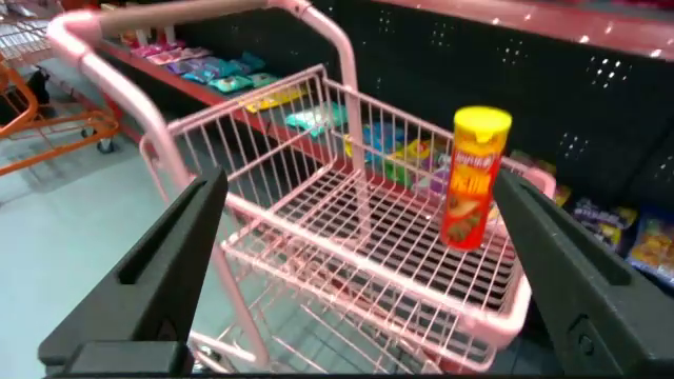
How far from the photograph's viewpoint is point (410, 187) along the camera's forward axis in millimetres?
785

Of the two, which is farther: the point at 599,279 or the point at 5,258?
the point at 5,258

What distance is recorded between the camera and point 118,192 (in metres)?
1.500

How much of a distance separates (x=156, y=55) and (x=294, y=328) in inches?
46.35

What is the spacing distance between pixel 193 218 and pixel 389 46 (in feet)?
3.167

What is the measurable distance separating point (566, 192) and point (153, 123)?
2.765ft

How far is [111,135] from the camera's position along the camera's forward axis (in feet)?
5.491

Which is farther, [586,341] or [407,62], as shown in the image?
[407,62]

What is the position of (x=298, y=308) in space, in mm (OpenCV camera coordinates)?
(-117, 343, 1029)

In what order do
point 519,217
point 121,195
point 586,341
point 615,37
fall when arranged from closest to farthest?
point 586,341
point 519,217
point 615,37
point 121,195

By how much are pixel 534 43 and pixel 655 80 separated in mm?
227

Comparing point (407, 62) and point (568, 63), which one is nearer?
point (568, 63)

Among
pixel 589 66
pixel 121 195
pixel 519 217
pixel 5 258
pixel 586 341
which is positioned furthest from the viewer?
pixel 121 195

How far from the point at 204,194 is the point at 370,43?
98.5cm

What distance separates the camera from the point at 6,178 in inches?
61.56

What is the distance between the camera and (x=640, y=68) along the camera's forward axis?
65.2 cm

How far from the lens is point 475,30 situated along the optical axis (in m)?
0.794

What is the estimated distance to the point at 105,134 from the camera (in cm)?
166.8

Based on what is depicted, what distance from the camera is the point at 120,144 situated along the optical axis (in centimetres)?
177.1

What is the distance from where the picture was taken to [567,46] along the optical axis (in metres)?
0.703

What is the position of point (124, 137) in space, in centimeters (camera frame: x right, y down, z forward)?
(-114.2, -31.1, 182.1)

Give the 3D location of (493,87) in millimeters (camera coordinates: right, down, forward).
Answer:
(380, -262, 831)

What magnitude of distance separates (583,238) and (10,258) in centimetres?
169.7
